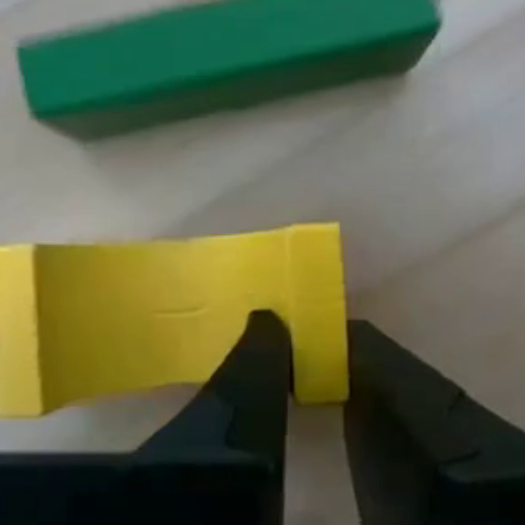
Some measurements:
To reach the green bar, does the yellow arch block @ (117,319) need to go left or right, judging by the image? Format: JSON

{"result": "right"}

Which direction on screen, down or up, brings the green bar to the yellow arch block @ (117,319)? Format: JSON

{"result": "down"}

